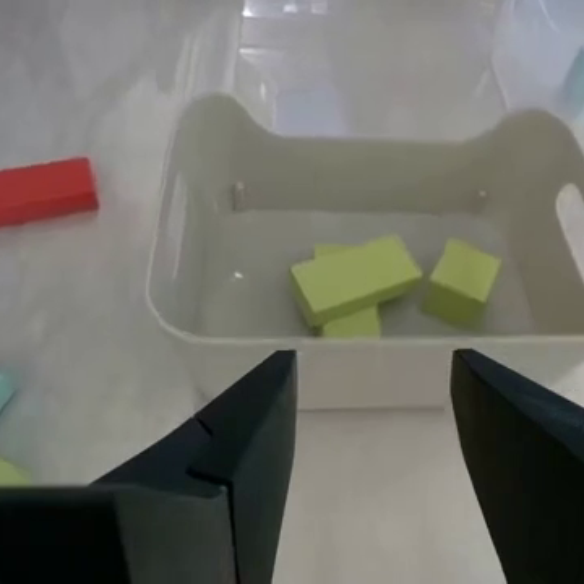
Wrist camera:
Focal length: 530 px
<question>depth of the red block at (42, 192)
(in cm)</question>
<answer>The red block at (42, 192) sits about 29.2 cm away.</answer>
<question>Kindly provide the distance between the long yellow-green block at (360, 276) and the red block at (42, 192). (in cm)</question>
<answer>Somewhere around 18.5 cm.</answer>
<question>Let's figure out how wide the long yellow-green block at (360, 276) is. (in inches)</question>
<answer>1.2 in or so.</answer>
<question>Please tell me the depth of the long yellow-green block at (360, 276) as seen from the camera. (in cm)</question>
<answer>I'd say 26.0 cm.</answer>
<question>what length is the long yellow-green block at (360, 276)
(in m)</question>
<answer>around 0.063 m</answer>
